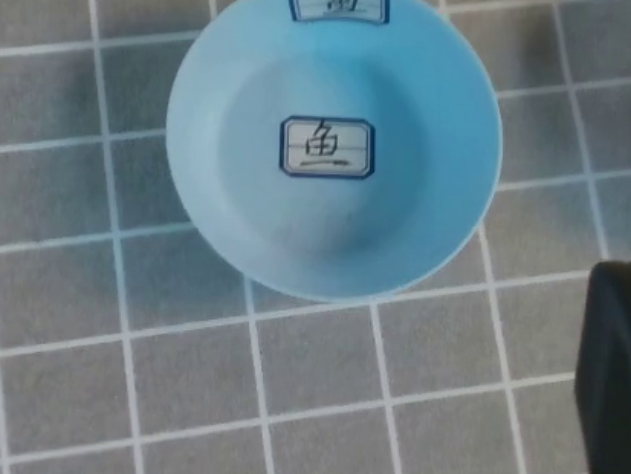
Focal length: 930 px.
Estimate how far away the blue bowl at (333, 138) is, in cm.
37.1
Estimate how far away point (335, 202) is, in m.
0.39
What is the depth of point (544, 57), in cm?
41.8
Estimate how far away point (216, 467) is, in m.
0.37
